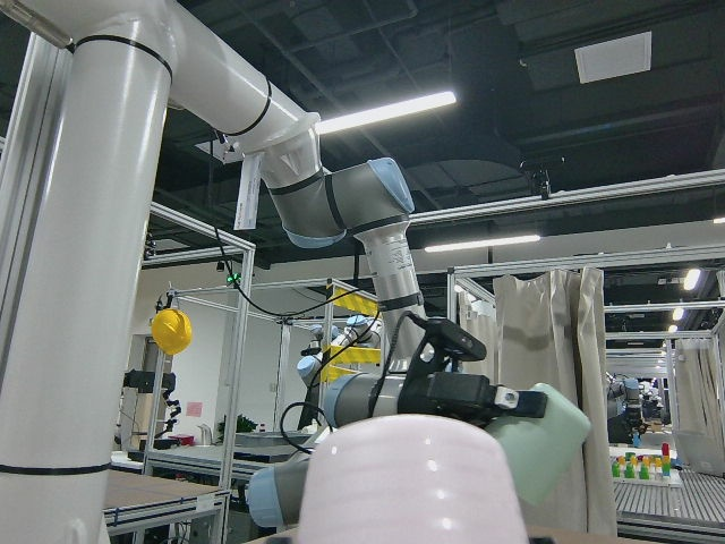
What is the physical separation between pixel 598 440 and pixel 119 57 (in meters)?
1.82

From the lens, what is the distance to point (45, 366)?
1.826ft

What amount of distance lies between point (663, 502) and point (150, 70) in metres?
2.22

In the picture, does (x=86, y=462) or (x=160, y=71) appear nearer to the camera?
(x=86, y=462)

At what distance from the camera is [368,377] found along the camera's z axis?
0.76 metres

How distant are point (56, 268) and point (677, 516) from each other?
2.01 metres

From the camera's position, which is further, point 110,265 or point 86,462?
point 110,265

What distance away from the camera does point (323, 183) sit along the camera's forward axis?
1.00m

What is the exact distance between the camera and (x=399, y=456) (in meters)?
0.20

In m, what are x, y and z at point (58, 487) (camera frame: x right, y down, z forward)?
(-0.312, 0.223, 0.533)

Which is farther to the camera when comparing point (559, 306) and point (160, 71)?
point (559, 306)

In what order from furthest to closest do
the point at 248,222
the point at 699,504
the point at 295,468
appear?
the point at 699,504 → the point at 248,222 → the point at 295,468

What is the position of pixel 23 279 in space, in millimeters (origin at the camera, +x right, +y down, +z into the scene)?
(-470, 13, 721)

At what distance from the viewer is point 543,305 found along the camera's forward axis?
208.6 cm

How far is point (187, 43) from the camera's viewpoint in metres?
0.72

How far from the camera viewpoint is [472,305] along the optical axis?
254.3 centimetres

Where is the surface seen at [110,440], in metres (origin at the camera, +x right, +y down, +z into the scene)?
(-0.291, 0.195, 0.600)

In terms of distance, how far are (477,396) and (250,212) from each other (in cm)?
52.4

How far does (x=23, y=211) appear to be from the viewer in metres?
0.72

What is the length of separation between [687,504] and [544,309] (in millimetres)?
880

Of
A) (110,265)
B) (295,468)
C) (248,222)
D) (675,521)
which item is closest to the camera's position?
(110,265)

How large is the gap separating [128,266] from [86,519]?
27.8 cm

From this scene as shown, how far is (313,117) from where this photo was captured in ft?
3.19
